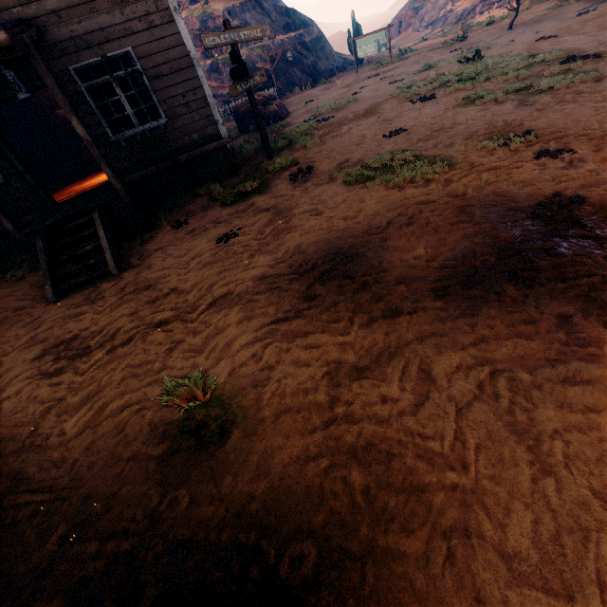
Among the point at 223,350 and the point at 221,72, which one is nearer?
the point at 223,350

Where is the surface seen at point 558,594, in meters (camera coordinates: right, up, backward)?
(1.15, -1.31, -1.37)

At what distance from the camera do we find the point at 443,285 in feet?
10.3

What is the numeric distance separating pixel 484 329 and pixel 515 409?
0.74m

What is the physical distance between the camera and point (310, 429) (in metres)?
2.29

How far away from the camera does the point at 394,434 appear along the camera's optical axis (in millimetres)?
2068

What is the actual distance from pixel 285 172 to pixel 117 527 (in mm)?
7554

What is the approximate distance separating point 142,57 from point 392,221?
723 centimetres

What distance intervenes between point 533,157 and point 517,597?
18.6ft

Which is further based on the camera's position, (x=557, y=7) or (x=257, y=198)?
(x=557, y=7)

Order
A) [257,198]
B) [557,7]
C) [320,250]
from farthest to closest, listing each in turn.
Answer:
[557,7] → [257,198] → [320,250]

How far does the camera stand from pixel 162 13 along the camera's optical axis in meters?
6.83

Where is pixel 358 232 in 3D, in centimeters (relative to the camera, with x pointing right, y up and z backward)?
(81, 103, -444)

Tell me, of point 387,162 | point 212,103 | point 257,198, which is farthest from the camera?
point 212,103

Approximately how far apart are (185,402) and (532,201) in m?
4.72

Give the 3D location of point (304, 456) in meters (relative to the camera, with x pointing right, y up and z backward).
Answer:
(0.01, -1.09, -2.15)

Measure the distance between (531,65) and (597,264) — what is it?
11.0 metres

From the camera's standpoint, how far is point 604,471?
5.48ft

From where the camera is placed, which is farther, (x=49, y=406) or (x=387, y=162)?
(x=387, y=162)

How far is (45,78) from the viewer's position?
211 inches

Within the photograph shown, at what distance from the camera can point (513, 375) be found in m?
2.21

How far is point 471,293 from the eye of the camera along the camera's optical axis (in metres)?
2.95

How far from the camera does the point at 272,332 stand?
325 centimetres
